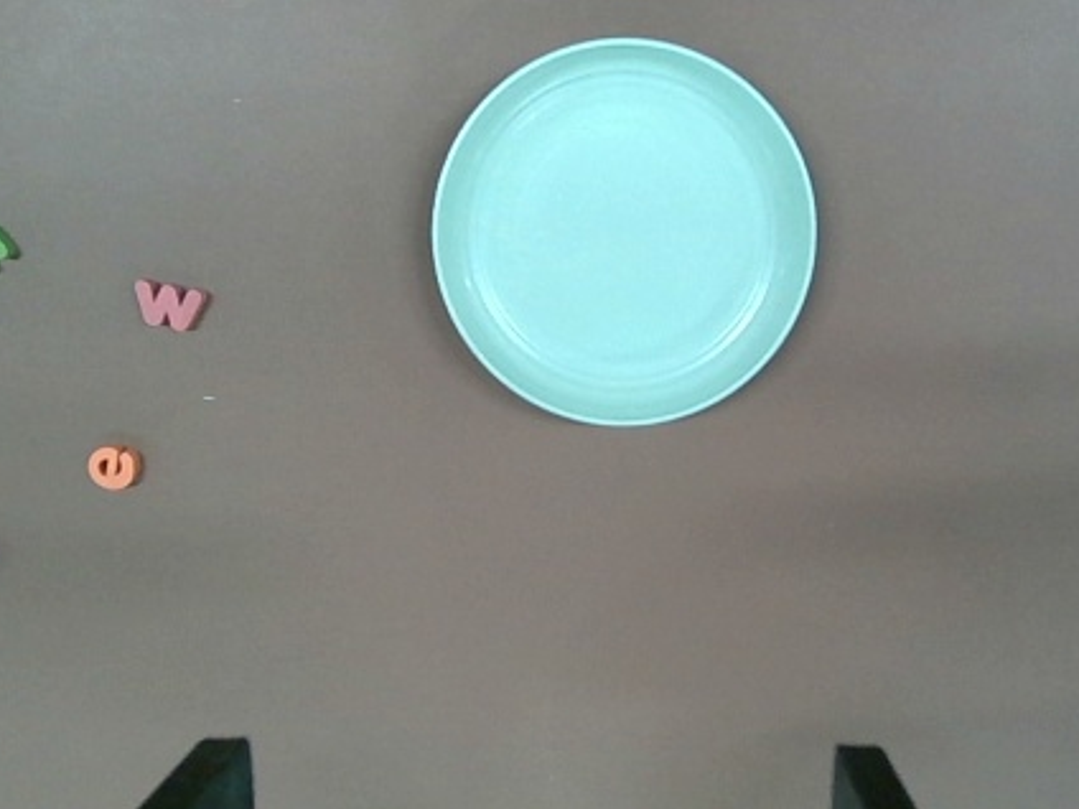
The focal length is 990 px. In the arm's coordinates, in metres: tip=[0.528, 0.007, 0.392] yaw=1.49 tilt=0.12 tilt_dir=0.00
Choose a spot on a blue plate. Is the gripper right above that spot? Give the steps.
Blue plate: pixel (624, 194)
Going straight down, the gripper lands at: (583, 351)
Error right in the image ≈ 0.023 m
Error up in the image ≈ 0.084 m
Image right, in the arm's axes = (cos(yaw), sin(yaw)) = (cos(1.49), sin(1.49)) = (0.081, 0.997)
Image up, in the arm's axes = (-sin(yaw), cos(yaw)) = (-0.997, 0.081)
Move = error right × image right + error up × image up = 0.023 × (0.081, 0.997) + 0.084 × (-0.997, 0.081) = (-0.082, 0.030) m
New position = tip + move = (0.528, 0.007) + (-0.082, 0.030) = (0.446, 0.037) m
Length of the move = √((-0.082)² + 0.030²) = 0.087 m
Lined up (within 0.02 m)? 0.087 ≥ 0.02, so no
